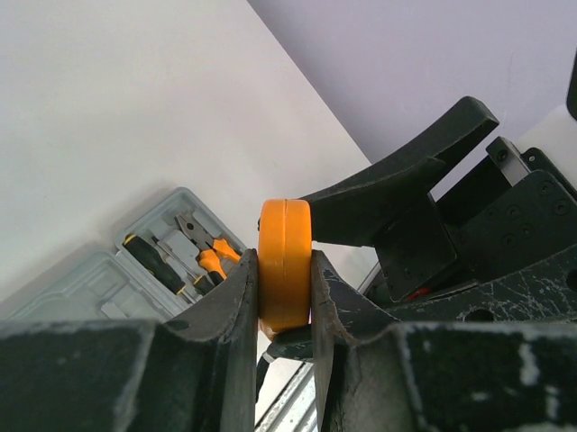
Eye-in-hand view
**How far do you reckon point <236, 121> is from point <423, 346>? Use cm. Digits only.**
59.9

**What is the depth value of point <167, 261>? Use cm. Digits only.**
41.2

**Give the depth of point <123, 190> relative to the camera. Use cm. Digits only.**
43.5

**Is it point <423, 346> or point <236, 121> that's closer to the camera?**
point <423, 346>

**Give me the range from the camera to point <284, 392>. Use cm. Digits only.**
44.3

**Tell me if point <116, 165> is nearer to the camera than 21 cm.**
no

